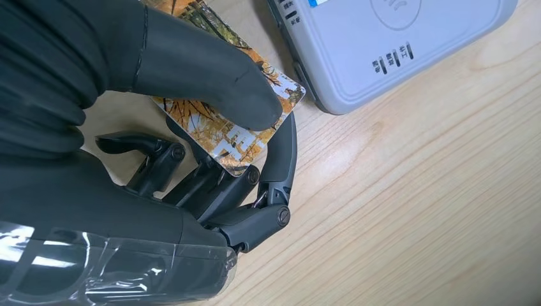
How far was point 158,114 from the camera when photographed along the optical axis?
0.173 m
